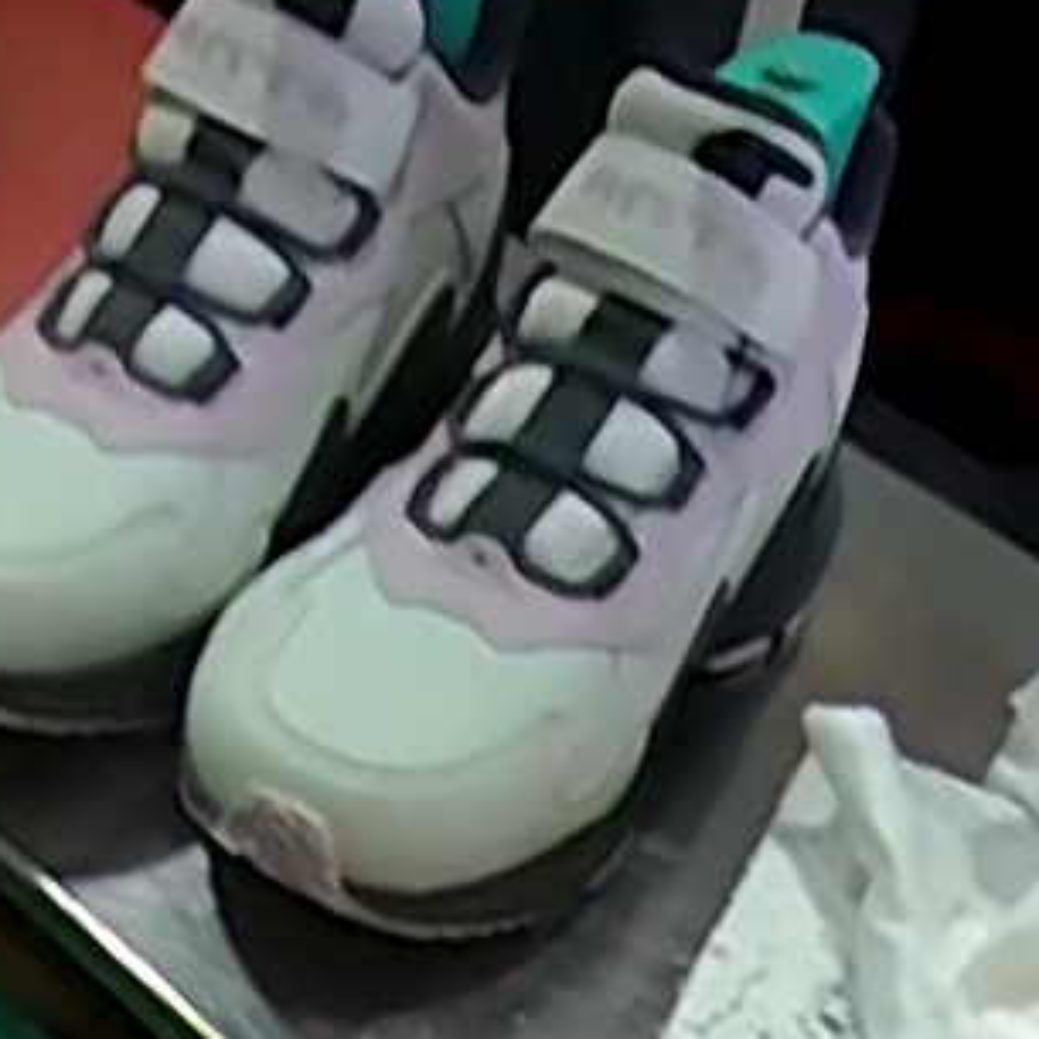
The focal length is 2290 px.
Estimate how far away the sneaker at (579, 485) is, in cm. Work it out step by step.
Edge pixels: (877, 61), (263, 876)
Actual size parallel to the image plane ≈ 21.0 cm
Size in pixels = √((877 − 263)² + (876 − 61)²) = 1020 px
Distance from the camera = focal length × actual size ÷ size in pixels = 2290 × 21.0 ÷ 1020 = 47.1 cm
